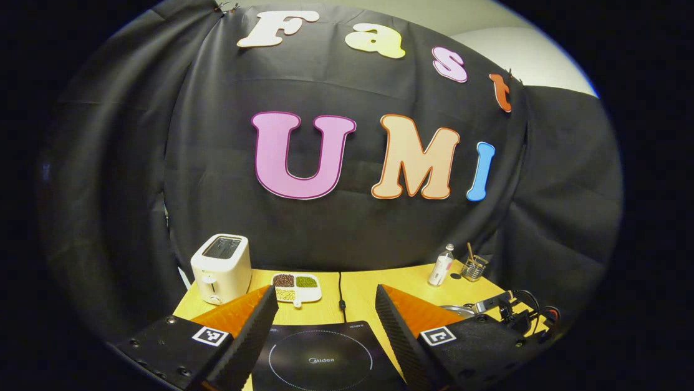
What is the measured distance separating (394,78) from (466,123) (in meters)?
0.345

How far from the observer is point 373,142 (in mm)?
601

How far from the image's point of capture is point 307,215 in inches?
24.91

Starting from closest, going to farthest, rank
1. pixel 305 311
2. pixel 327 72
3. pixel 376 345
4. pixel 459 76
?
pixel 376 345
pixel 305 311
pixel 327 72
pixel 459 76

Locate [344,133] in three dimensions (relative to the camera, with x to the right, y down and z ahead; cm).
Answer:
(-0.5, -20.8, 57.0)

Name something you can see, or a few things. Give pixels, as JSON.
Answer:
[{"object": "cooktop", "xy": [320, 363]}]

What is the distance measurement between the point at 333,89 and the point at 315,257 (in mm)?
648

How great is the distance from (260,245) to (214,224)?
189 mm

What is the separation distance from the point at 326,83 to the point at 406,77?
0.935 ft

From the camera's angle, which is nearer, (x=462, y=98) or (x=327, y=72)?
(x=327, y=72)

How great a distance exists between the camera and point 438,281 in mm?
616

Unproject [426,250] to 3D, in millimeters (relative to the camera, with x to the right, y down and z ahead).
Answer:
(344, 261, 779)

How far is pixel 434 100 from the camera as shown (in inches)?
23.53

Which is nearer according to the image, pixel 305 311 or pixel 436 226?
pixel 305 311

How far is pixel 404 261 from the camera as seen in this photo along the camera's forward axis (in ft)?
2.541

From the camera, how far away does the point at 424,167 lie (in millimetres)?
648

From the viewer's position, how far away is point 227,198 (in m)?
0.567

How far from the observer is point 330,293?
0.562m
